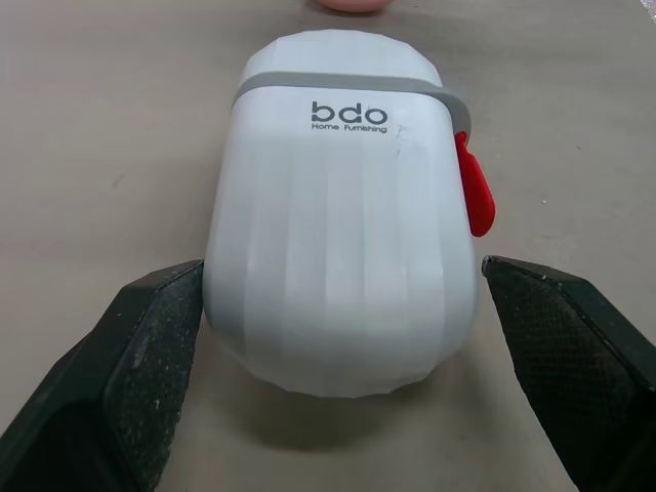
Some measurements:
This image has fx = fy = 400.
Compared with the point at <259, 243>, is the red latch at <474, 189> farther from the camera? (yes/no) yes
Compared with the point at <481, 399>, is the point at <563, 212> farther from the camera? (yes/no) yes
For this image, determine the depth of the point at <304, 212>. (Unit: millimetres) Looks like 86 millimeters.
how far away is the point at <186, 283> from the camera in this shot
(Unit: millimetres) About 88 millimeters from the camera.
